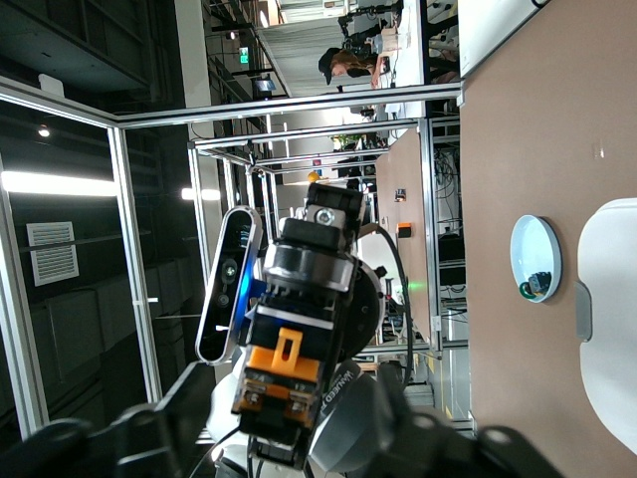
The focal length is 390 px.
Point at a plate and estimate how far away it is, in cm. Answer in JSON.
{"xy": [535, 256], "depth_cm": 80.6}
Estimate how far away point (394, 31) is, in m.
2.378
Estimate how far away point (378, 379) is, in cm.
14.2
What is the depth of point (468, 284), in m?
1.327
